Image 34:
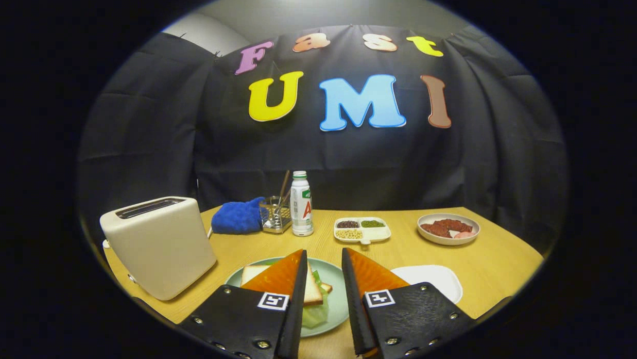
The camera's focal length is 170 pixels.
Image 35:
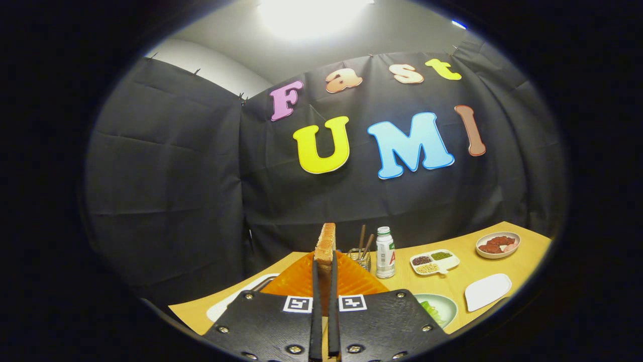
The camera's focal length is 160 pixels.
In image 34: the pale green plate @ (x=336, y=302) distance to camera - 17.9 centimeters
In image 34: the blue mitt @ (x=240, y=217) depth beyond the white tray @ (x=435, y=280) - 28.3 centimeters
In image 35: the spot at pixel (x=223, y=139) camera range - 79.5 centimeters
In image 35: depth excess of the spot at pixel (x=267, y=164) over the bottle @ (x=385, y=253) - 44.5 centimeters
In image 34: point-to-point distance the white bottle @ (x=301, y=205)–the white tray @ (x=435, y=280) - 39.0 centimeters
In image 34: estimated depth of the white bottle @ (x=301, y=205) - 44.5 centimeters
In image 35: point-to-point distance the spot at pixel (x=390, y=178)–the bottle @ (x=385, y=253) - 36.2 centimeters
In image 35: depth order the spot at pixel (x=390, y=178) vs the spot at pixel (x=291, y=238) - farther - The spot at pixel (x=291, y=238)
